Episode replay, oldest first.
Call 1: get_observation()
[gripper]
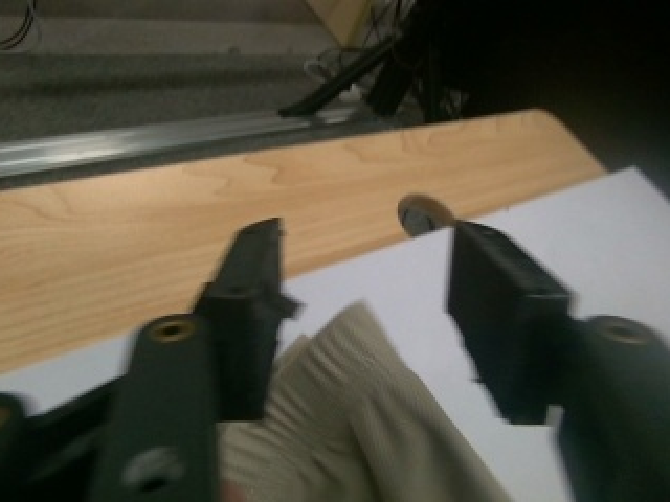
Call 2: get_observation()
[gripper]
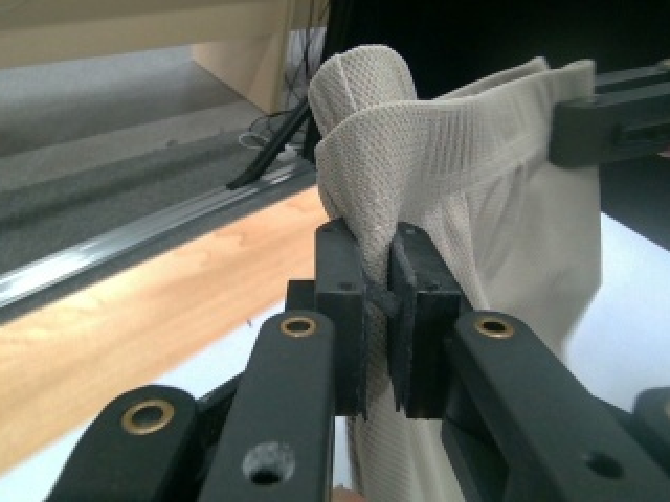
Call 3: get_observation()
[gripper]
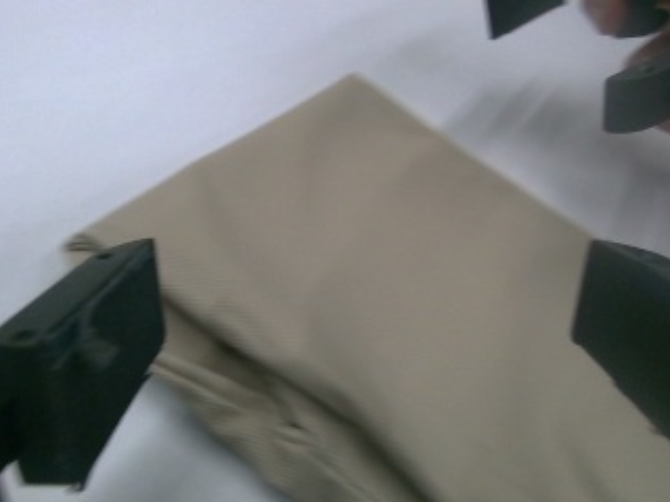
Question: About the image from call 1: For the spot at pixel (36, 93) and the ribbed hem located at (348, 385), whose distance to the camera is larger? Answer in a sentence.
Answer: Ranking the spot at pixel (36, 93) and the ribbed hem located at (348, 385) by depth, the farther comes out as the spot at pixel (36, 93).

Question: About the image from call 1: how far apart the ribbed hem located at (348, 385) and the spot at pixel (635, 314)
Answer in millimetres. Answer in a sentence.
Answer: As the crow flies, the ribbed hem located at (348, 385) to the spot at pixel (635, 314) is 223 mm.

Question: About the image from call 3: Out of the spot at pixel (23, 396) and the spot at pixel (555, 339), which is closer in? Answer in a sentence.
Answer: Between the spot at pixel (555, 339) and the spot at pixel (23, 396), the nearer to the camera turns out to be the spot at pixel (23, 396).

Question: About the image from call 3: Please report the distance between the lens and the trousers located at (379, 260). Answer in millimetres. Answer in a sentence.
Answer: Looking through the camera, the trousers located at (379, 260) is about 178 mm away.

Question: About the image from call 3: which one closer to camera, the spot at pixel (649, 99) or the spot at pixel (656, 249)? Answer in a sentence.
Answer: Of the spot at pixel (649, 99) and the spot at pixel (656, 249), the camera is closer to the spot at pixel (649, 99).

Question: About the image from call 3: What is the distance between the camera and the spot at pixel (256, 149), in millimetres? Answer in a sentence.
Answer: Relative to the camera, the spot at pixel (256, 149) sits at a depth of 193 mm.

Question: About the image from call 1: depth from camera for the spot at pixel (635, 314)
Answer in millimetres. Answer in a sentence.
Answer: The spot at pixel (635, 314) lies at roughly 308 mm from the camera.

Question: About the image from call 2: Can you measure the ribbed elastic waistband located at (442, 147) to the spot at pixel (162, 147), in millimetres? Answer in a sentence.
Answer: The straight-line distance between the ribbed elastic waistband located at (442, 147) and the spot at pixel (162, 147) is 1620 mm.

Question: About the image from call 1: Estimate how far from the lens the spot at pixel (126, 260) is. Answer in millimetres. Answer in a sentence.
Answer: The distance from the camera to the spot at pixel (126, 260) is 224 mm.

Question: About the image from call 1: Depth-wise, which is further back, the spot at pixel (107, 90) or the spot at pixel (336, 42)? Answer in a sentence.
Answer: Out of the spot at pixel (107, 90) and the spot at pixel (336, 42), the one further from the camera is the spot at pixel (336, 42).

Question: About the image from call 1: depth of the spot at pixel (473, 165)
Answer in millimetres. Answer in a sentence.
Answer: The z-distance from the camera to the spot at pixel (473, 165) is 378 mm.

